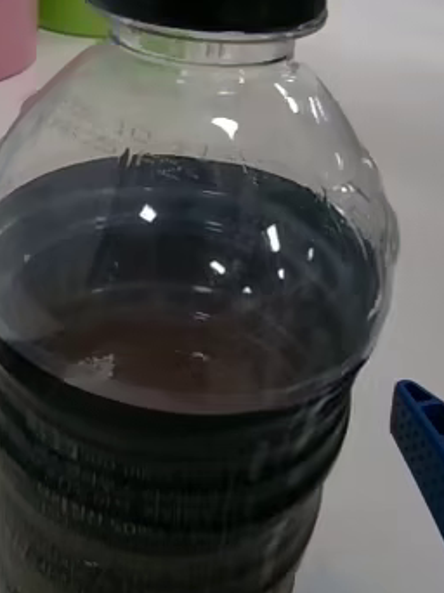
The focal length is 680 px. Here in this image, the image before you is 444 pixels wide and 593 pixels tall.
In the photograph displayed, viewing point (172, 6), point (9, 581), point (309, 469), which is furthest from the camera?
point (9, 581)

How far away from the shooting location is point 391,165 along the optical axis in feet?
1.35

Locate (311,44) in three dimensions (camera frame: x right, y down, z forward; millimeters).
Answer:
(78, -218, 579)

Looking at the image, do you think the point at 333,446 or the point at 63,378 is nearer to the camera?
the point at 63,378

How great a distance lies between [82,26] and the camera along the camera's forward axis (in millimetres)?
523

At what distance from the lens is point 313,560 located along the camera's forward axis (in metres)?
0.21

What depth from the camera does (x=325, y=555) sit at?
8.24 inches

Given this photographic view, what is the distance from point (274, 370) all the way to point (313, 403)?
1.1 cm

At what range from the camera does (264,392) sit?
9.4cm

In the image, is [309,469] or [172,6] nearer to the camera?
[172,6]

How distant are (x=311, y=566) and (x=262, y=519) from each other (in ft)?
0.34

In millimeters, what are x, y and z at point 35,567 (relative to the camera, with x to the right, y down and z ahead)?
(-34, 49, 126)

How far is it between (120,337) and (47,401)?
16mm

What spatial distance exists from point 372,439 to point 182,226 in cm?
17.7

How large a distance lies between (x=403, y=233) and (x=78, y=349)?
28.7 cm

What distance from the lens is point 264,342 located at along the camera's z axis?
0.302 ft

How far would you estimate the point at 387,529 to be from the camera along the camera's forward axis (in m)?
0.22

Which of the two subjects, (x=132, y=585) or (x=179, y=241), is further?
(x=132, y=585)

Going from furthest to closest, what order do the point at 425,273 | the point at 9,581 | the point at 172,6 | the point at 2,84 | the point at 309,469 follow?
the point at 2,84 > the point at 425,273 > the point at 9,581 > the point at 309,469 > the point at 172,6

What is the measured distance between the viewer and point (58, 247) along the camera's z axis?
3.55 inches

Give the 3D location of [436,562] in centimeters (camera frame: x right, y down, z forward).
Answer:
(6.1, 7.6, 21.4)

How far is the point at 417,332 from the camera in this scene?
0.29 metres
